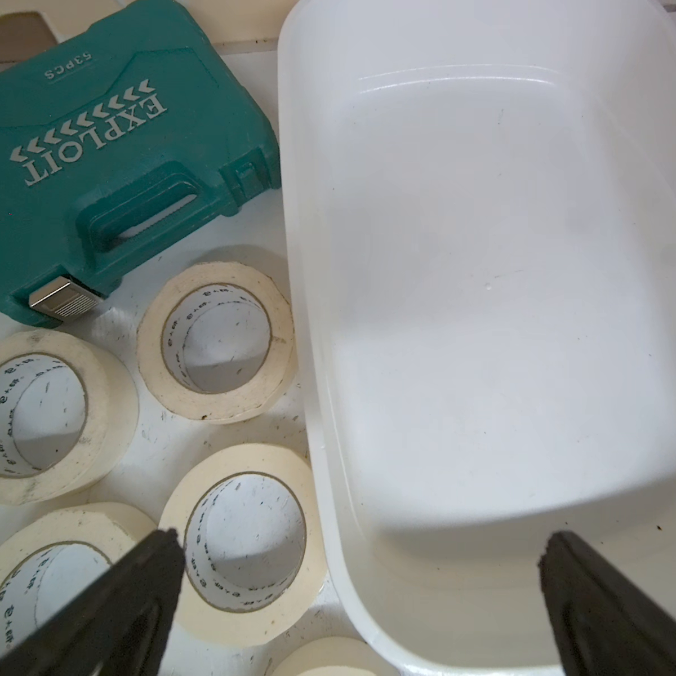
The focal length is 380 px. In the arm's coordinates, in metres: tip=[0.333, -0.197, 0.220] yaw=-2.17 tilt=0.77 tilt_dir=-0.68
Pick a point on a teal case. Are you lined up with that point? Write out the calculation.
Teal case: at (78, 158)
Where the gripper would land if lowered vertically: (345, 500)
Gap right in the picture: about -0.208 m
Gap up in the picture: about 0.230 m
Picture right, in the arm's axes = (cos(yaw), sin(yaw)) = (cos(-2.17), sin(-2.17)) = (-0.564, -0.826)
Picture up, in the arm's axes = (-sin(yaw), cos(yaw)) = (0.826, -0.564)
Move = gap right * picture right + gap up * picture up = -0.208 * (-0.564, -0.826) + 0.230 * (0.826, -0.564) = (0.307, 0.042) m
New position = tip + move = (0.333, -0.197) + (0.307, 0.042) = (0.640, -0.155) m
Distance to move = sqrt(0.307^2 + 0.042^2) = 0.310 m
Lined up (within 0.02 m)? 0.310 >= 0.02, so no
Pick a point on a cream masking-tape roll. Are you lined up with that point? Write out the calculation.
Cream masking-tape roll: at (239, 510)
Where the gripper would land if lowered vertically: (345, 500)
Gap right in the picture: about -0.077 m
Gap up in the picture: about -0.013 m
Picture right, in the arm's axes = (cos(yaw), sin(yaw)) = (cos(-2.17), sin(-2.17)) = (-0.564, -0.826)
Picture up, in the arm's axes = (-sin(yaw), cos(yaw)) = (0.826, -0.564)
Move = gap right * picture right + gap up * picture up = -0.077 * (-0.564, -0.826) + (-0.013) * (0.826, -0.564) = (0.033, 0.071) m
New position = tip + move = (0.333, -0.197) + (0.033, 0.071) = (0.366, -0.126) m
Distance to move = sqrt(0.033^2 + 0.071^2) = 0.078 m
Lined up (within 0.02 m)? 0.078 >= 0.02, so no
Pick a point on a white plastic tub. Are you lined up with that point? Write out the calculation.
White plastic tub: at (563, 367)
Where the gripper would land if lowered vertically: (345, 500)
Gap right in the picture: about 0.186 m
Gap up in the picture: about 0.092 m
Picture right, in the arm's axes = (cos(yaw), sin(yaw)) = (cos(-2.17), sin(-2.17)) = (-0.564, -0.826)
Picture up, in the arm's axes = (-sin(yaw), cos(yaw)) = (0.826, -0.564)
Move = gap right * picture right + gap up * picture up = 0.186 * (-0.564, -0.826) + 0.092 * (0.826, -0.564) = (-0.029, -0.206) m
New position = tip + move = (0.333, -0.197) + (-0.029, -0.206) = (0.304, -0.403) m
Distance to move = sqrt((-0.029)^2 + (-0.206)^2) = 0.208 m
Lined up (within 0.02 m)? 0.208 >= 0.02, so no
